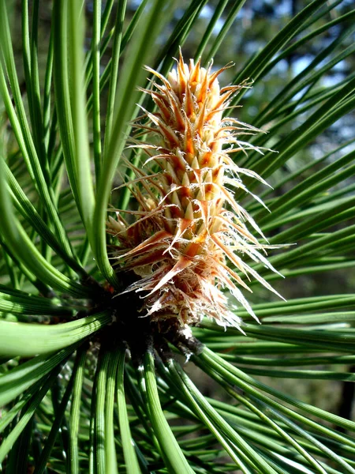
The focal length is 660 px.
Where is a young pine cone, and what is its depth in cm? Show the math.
Location: (189, 204)
Endpoints: (189, 64), (189, 322)
Apparent size = 322 − 64 = 258 px
True size ≈ 4.2 cm
Distance = focal length × true size / apparent size = 660 × 4.2 / 258 = 10.7 cm
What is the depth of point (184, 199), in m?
0.106
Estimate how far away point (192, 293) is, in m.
0.109
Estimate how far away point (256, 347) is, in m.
0.125
